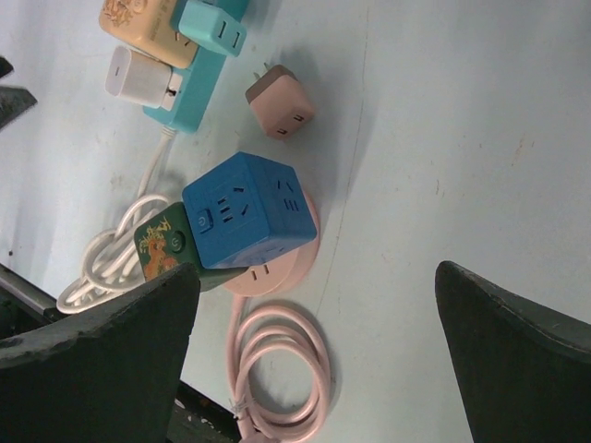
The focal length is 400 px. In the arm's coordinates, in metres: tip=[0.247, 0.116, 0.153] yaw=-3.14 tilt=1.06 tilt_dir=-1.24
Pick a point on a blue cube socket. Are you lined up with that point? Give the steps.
Blue cube socket: at (244, 202)
Going straight down, the gripper lands at: (424, 262)
Error right in the image ~ -0.085 m
Error up in the image ~ 0.037 m
Image right, in the arm's axes = (cos(yaw), sin(yaw)) = (cos(-3.14), sin(-3.14)) = (-1.000, -0.002)
Image up, in the arm's axes = (-sin(yaw), cos(yaw)) = (0.002, -1.000)
Move = error right * image right + error up * image up = -0.085 * (-1.000, -0.002) + 0.037 * (0.002, -1.000) = (0.085, -0.037) m
Target = tip + move = (0.247, 0.116) + (0.085, -0.037) = (0.332, 0.079) m
Distance to move = sqrt(0.085**2 + (-0.037)**2) = 0.093 m
Lined up (within 0.02 m)? 0.093 >= 0.02, so no
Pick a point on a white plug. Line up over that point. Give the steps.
White plug: at (138, 82)
Going straight down, the gripper lands at: (424, 262)
Error right in the image ~ -0.223 m
Error up in the image ~ 0.155 m
Image right, in the arm's axes = (cos(yaw), sin(yaw)) = (cos(-3.14), sin(-3.14)) = (-1.000, -0.002)
Image up, in the arm's axes = (-sin(yaw), cos(yaw)) = (0.002, -1.000)
Move = error right * image right + error up * image up = -0.223 * (-1.000, -0.002) + 0.155 * (0.002, -1.000) = (0.223, -0.155) m
Target = tip + move = (0.247, 0.116) + (0.223, -0.155) = (0.470, -0.039) m
Distance to move = sqrt(0.223**2 + (-0.155)**2) = 0.272 m
Lined up to begin with (within 0.02 m)? 0.272 >= 0.02, so no
